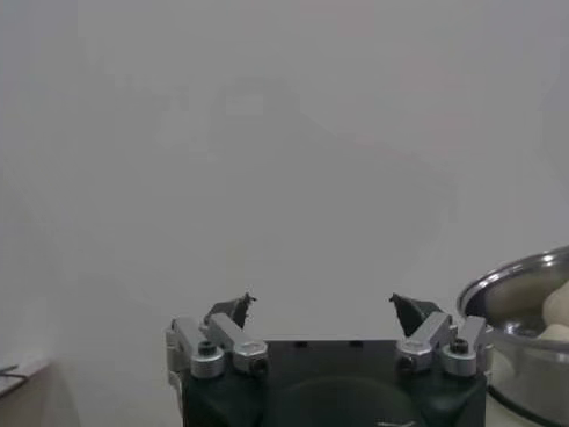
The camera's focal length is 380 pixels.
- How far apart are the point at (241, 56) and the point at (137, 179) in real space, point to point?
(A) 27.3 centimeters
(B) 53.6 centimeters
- (A) 27.3 centimeters
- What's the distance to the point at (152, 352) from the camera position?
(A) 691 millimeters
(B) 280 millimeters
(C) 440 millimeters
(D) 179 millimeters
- (A) 691 millimeters
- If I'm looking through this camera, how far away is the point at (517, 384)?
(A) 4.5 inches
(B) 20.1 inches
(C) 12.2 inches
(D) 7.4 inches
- (C) 12.2 inches
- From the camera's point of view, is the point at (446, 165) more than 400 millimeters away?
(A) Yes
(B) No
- (A) Yes
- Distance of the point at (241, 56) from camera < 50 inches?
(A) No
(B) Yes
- (B) Yes
